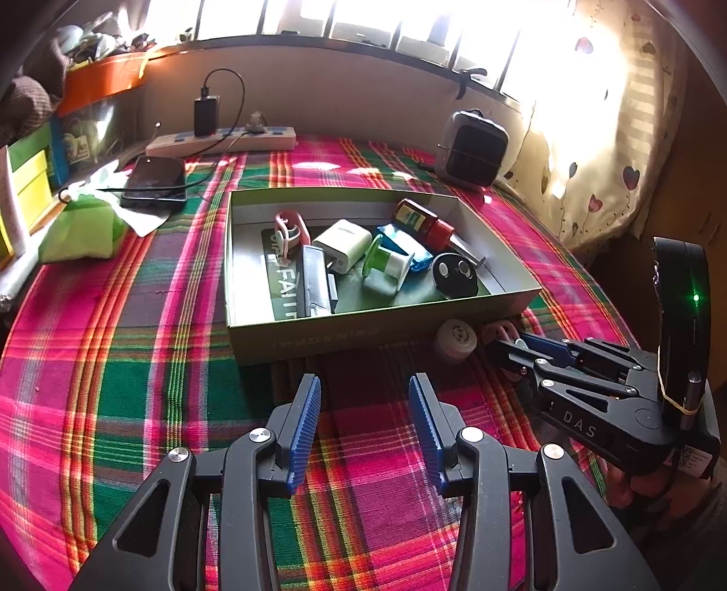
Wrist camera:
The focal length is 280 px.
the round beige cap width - 1.0 inches
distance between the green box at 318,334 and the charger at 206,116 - 16.6 inches
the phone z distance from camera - 8.9 inches
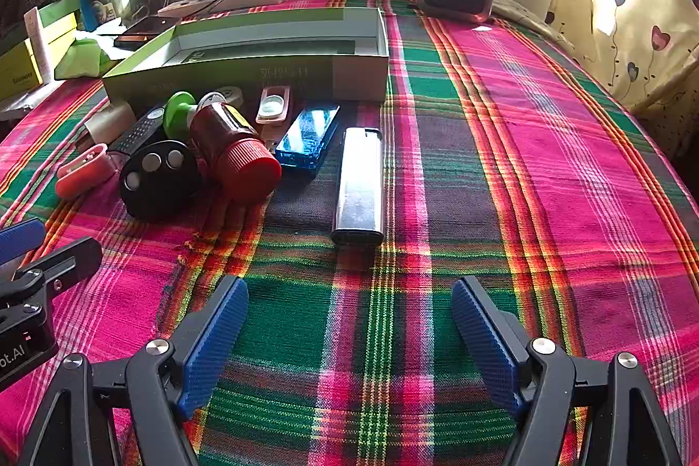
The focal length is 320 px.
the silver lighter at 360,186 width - 0.8 inches
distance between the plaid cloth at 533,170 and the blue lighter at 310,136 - 5.3 inches
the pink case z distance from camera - 6.0 inches
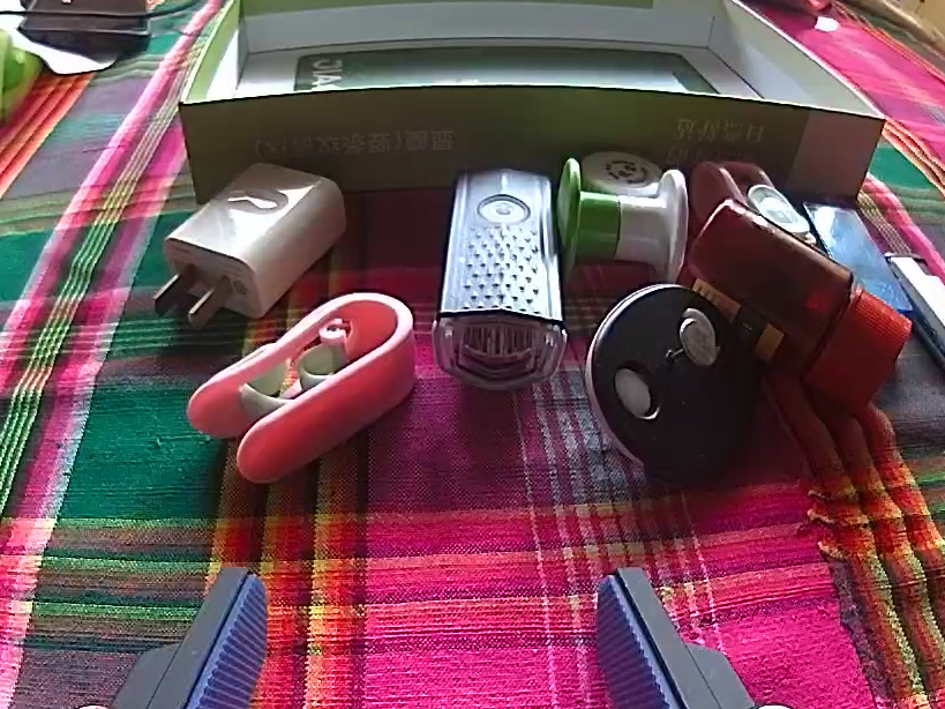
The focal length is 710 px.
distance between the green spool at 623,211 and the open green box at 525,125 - 2.0 inches
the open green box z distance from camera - 7.9 inches
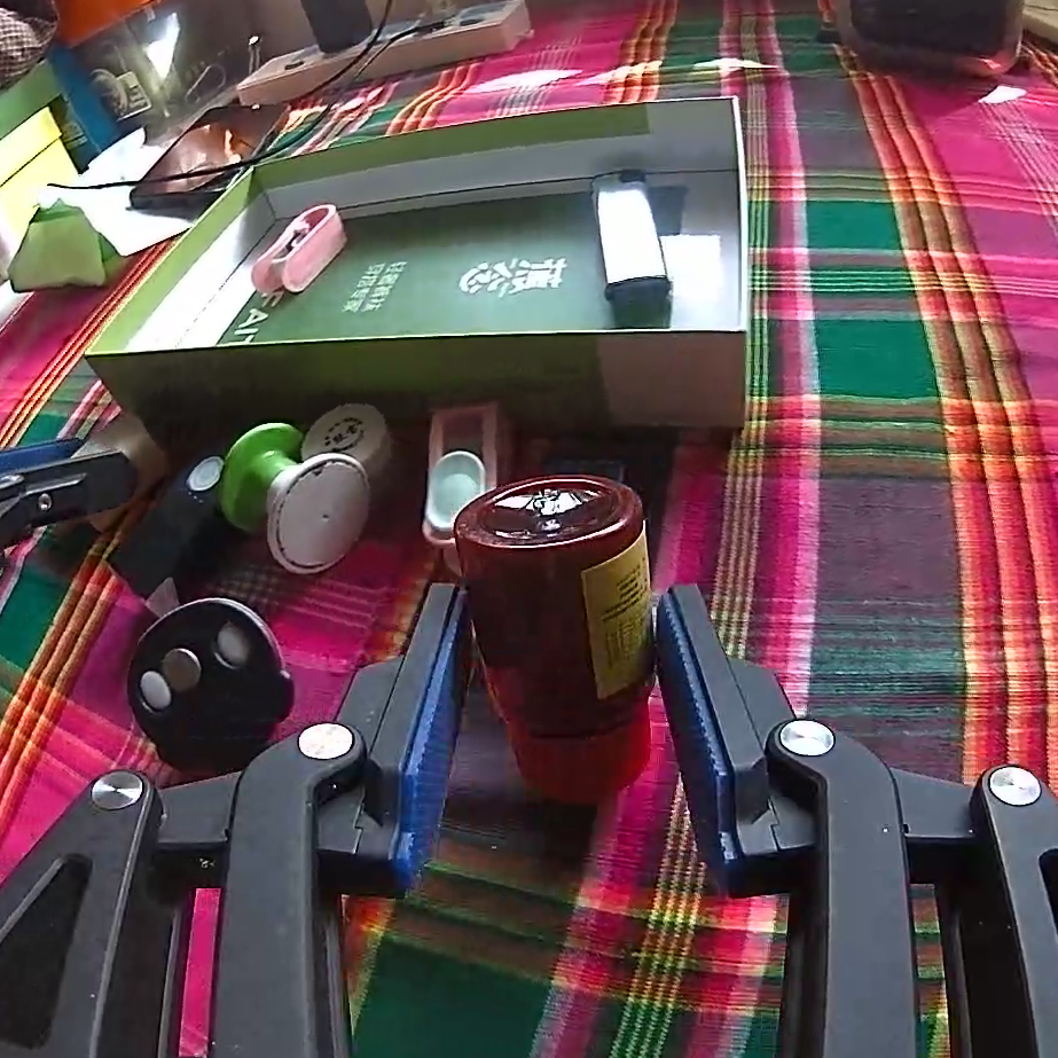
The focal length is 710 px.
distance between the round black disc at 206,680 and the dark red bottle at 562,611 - 4.0 inches
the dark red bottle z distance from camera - 4.1 inches
